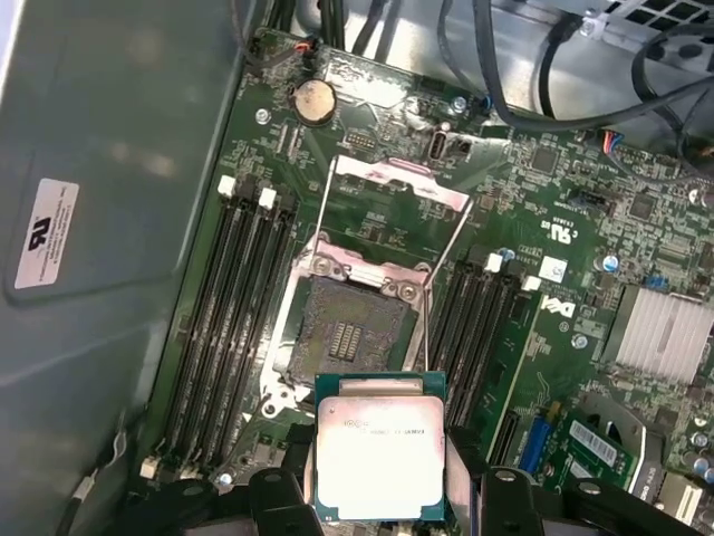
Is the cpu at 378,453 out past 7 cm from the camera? yep
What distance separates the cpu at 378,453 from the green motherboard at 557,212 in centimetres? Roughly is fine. 16 cm
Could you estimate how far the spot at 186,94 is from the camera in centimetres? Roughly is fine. 18 cm
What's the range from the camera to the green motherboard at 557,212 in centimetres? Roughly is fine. 23 cm
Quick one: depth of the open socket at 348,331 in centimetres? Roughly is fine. 23 cm
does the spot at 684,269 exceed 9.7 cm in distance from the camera yep
